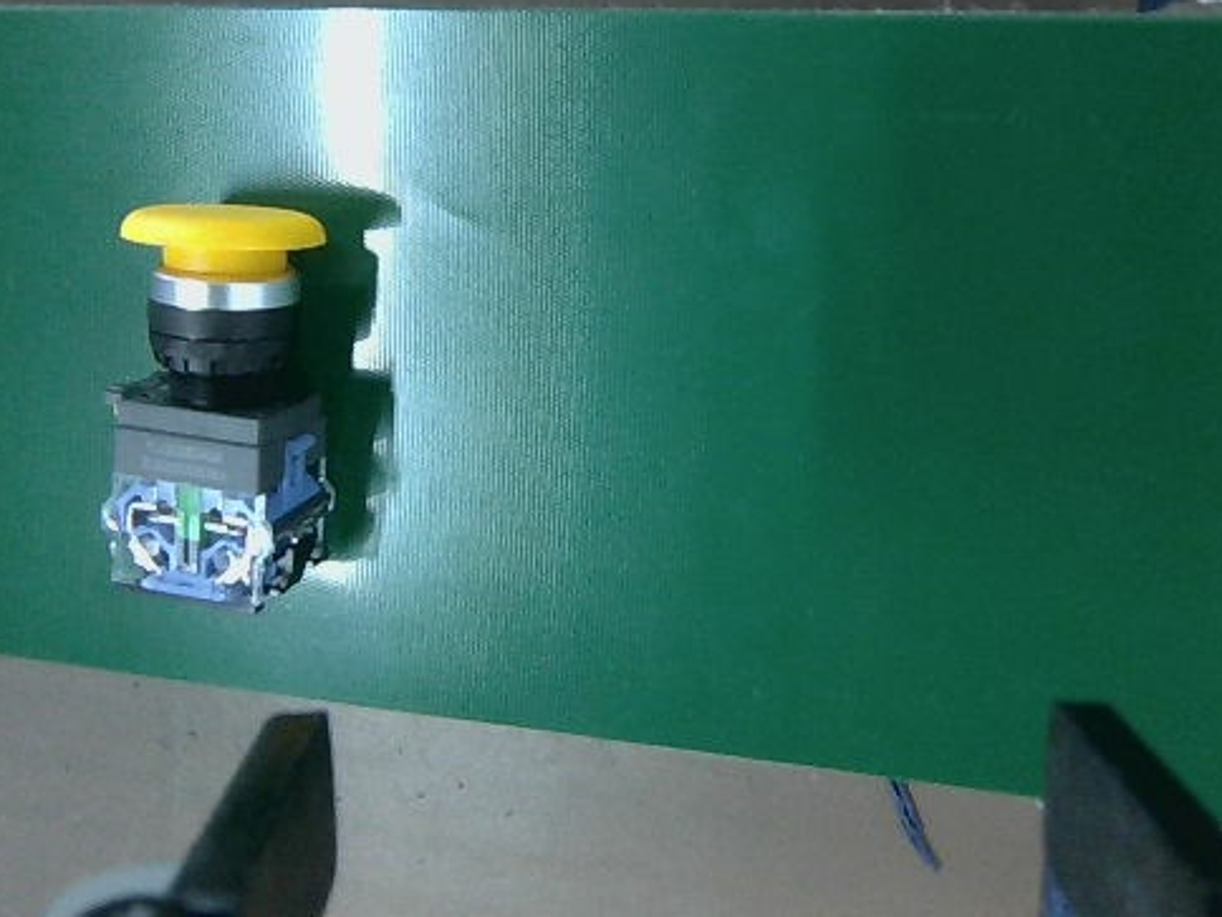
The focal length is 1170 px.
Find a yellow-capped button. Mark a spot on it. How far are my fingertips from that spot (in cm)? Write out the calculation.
Where the fingertips would meet: pixel (682, 733), depth: about 16.0 cm
Yellow-capped button: pixel (213, 241), depth: about 22.8 cm
Forward = object depth - fingertip depth = 22.8 - 16.0 = 6.8 cm
Right of the fingertips: about -8.6 cm
Down from the fingertips: about -7.1 cm
Total distance = sqrt(forward^2 + right^2 + down^2) = sqrt(6.8^2 + (-8.6)^2 + (-7.1)^2) = 13.1 cm
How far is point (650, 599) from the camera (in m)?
0.241
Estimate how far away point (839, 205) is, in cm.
22.6
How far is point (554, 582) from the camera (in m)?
0.245
